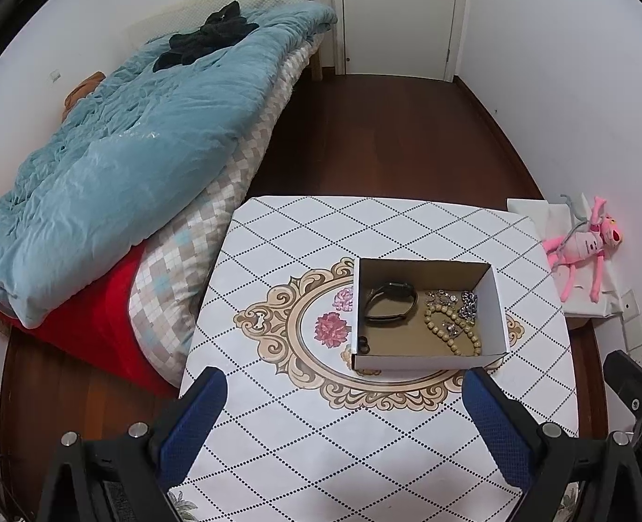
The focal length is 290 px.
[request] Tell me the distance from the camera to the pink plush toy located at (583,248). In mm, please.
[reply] 588 millimeters
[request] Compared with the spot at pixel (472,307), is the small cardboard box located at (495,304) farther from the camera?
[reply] nope
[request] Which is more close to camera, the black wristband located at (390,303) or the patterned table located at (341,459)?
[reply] the patterned table
